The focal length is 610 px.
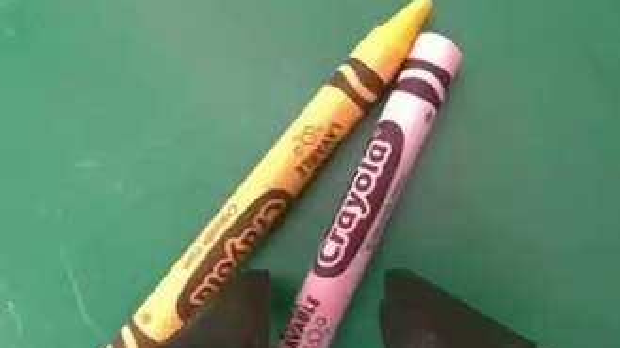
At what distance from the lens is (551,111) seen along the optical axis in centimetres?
10.6

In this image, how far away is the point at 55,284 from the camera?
0.355ft

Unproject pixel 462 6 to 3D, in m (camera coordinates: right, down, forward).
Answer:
(0.027, -0.029, 0.110)

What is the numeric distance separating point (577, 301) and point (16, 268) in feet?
0.32

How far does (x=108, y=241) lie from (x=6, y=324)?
0.96 inches

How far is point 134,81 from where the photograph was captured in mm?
112

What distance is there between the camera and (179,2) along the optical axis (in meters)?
0.11

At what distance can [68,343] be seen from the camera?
0.11 m

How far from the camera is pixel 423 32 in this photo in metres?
0.11

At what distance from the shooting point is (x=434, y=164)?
107mm

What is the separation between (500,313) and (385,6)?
0.06 metres

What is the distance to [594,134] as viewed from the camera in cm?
10.6

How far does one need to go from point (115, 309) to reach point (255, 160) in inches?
1.44

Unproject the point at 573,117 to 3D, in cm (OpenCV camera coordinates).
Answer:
(4.5, -1.0, 10.6)

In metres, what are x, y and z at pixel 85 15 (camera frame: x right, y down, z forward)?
(-0.043, -0.030, 0.114)

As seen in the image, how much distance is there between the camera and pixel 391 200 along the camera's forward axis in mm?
104

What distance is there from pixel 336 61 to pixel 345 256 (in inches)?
1.38
